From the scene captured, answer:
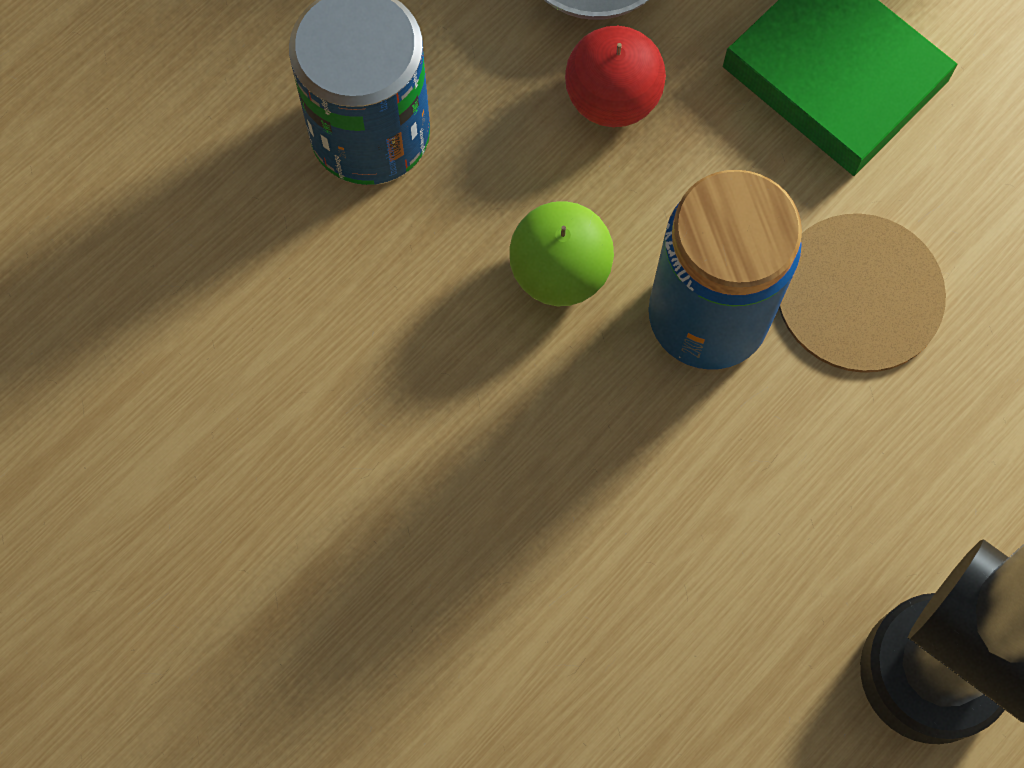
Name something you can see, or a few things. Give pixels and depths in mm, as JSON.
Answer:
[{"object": "jar", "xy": [724, 268], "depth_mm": 845}, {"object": "box", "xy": [840, 72], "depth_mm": 1001}]

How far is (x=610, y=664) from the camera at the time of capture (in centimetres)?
91.2

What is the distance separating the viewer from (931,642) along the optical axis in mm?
767

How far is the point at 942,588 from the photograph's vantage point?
0.80 m

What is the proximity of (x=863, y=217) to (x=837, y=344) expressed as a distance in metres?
0.08

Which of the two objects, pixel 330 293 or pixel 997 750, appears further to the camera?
pixel 330 293

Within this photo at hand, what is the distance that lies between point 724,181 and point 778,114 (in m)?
0.18

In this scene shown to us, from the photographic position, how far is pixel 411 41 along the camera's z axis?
90.9 centimetres

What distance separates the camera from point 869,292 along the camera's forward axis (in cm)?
97.8

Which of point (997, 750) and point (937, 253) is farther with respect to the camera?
point (937, 253)

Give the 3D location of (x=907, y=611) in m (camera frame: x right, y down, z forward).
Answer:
(0.213, 0.123, 0.887)

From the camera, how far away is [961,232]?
3.262 feet

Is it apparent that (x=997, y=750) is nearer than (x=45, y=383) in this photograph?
Yes

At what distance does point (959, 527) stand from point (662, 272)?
0.23 metres

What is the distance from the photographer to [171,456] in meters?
0.95

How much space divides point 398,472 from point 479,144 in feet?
0.70

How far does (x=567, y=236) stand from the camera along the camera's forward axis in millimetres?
931

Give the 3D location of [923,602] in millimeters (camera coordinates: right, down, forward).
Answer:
(222, 118, 889)
